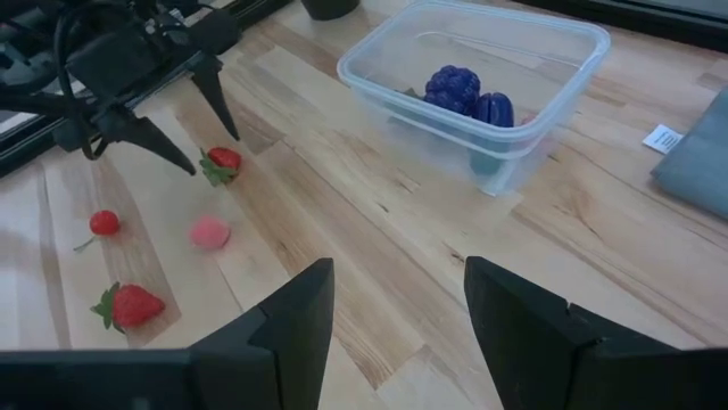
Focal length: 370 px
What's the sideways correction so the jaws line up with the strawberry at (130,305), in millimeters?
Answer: 196 millimeters left or so.
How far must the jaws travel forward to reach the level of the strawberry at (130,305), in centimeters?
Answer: Around 14.7 centimeters forward.
